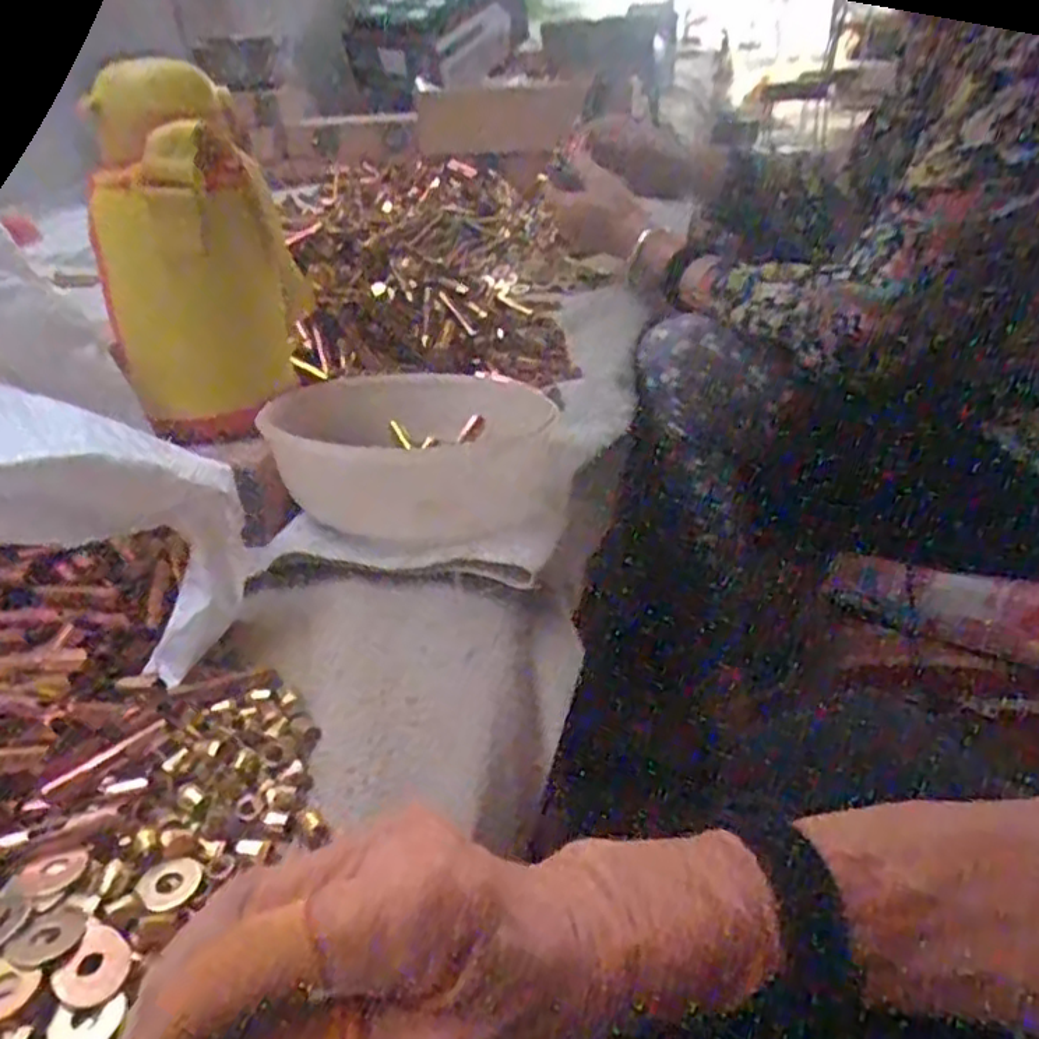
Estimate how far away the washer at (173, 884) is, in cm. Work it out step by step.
Edges: (135, 886), (199, 886)
True size ≈ 2.2 cm
Apparent size = 199 - 135 = 64 px
Focal length ≈ 830 px
Depth = focal length × true size / apparent size = 830 × 2.2 / 64 = 28.5 cm
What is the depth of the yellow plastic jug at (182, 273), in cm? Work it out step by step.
Edges: (104, 65), (250, 432)
True size ≈ 21.1 cm
Apparent size = √((250 - 104)² + (432 - 65)²) = 395 px
Depth = focal length × true size / apparent size = 830 × 21.1 / 395 = 44.3 cm
